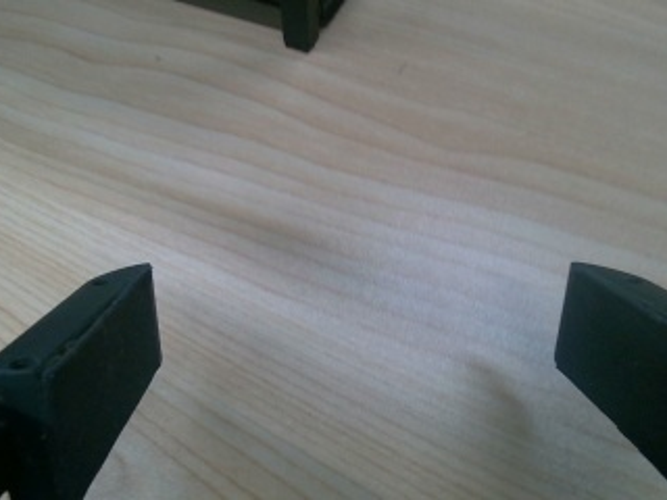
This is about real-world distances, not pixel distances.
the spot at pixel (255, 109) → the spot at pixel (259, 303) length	81 mm
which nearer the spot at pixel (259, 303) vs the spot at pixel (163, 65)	The spot at pixel (259, 303)
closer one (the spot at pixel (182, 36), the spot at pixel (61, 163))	The spot at pixel (61, 163)
